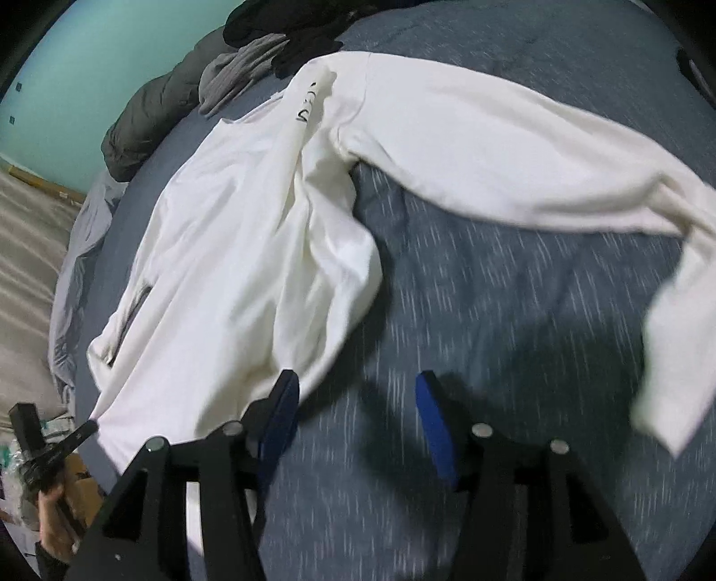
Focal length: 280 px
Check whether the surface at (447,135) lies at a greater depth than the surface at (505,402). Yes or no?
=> Yes.
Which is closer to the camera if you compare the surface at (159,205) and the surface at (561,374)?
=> Between the surface at (561,374) and the surface at (159,205), the nearer to the camera turns out to be the surface at (561,374).
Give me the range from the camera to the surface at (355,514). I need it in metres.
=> Relative to the camera, the surface at (355,514) sits at a depth of 0.124 meters.
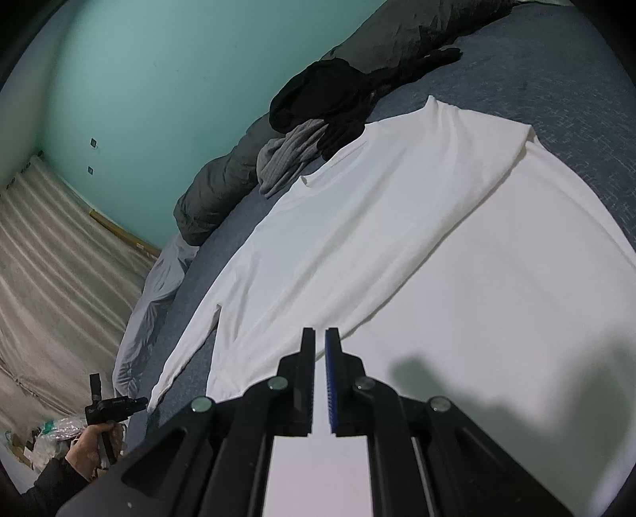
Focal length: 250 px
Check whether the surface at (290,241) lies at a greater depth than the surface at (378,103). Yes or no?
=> No.
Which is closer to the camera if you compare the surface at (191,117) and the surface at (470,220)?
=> Between the surface at (470,220) and the surface at (191,117), the nearer to the camera turns out to be the surface at (470,220).
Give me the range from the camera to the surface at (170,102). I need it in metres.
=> Relative to the camera, the surface at (170,102) sits at a depth of 0.838 meters.
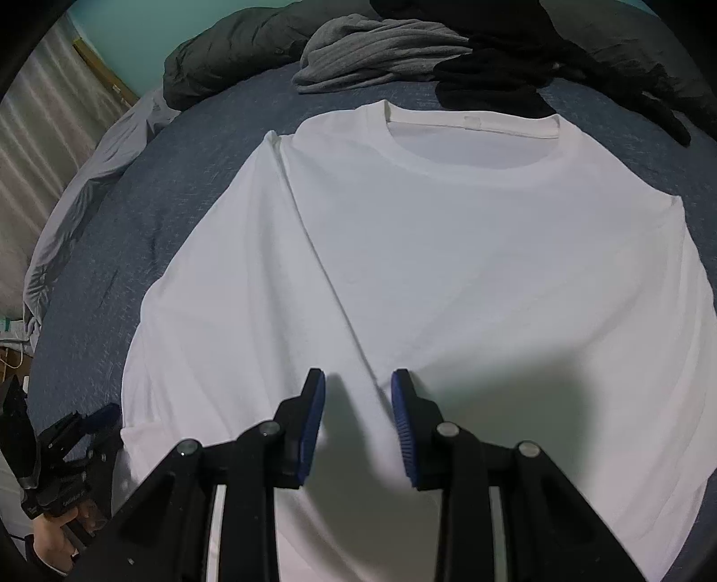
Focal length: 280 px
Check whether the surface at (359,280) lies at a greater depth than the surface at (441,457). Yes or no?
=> Yes.
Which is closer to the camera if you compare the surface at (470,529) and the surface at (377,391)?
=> Between the surface at (377,391) and the surface at (470,529), the nearer to the camera turns out to be the surface at (470,529).
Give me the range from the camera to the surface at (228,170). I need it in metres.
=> Relative to the camera, the surface at (228,170) sits at a depth of 0.276 meters.
